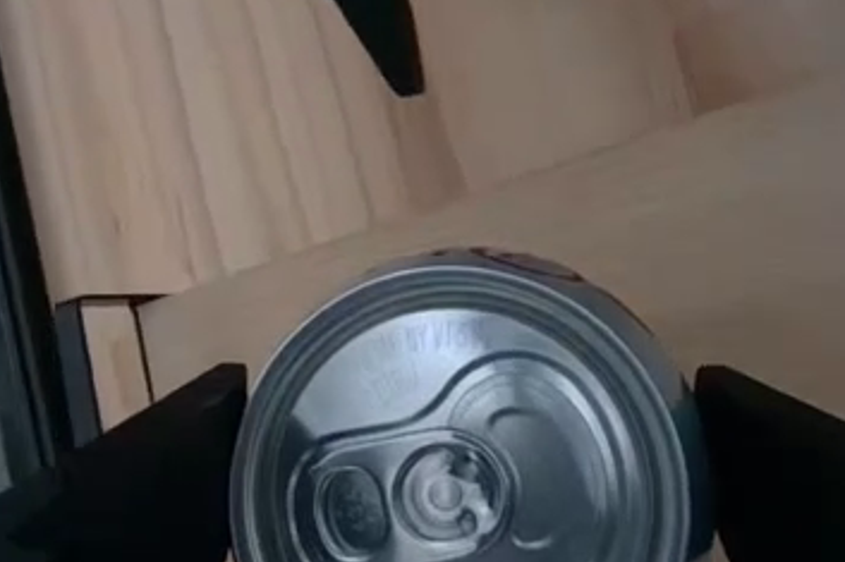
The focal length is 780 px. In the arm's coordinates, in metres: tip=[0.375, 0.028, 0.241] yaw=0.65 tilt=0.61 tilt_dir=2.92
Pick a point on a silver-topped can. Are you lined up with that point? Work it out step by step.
Silver-topped can: at (460, 481)
Spot straight below the gripper: (476, 406)
Error right in the picture ≈ 0.007 m, ignoring height (the point only appears left of the landing spot because of the viewpoint)
Error up in the picture ≈ -0.007 m
Picture right, in the arm's axes = (cos(yaw), sin(yaw)) = (cos(0.65), sin(0.65)) = (0.796, 0.605)
Picture up, in the arm's axes = (-sin(yaw), cos(yaw)) = (-0.605, 0.796)
Move = error right * picture right + error up * picture up = 0.007 * (0.796, 0.605) + (-0.007) * (-0.605, 0.796) = (0.010, -0.001) m
Target = tip + move = (0.375, 0.028) + (0.010, -0.001) = (0.385, 0.027) m
Length of the move = sqrt(0.010^2 + (-0.001)^2) = 0.010 m
Lined up (within 0.02 m)? 0.010 < 0.02, so yes
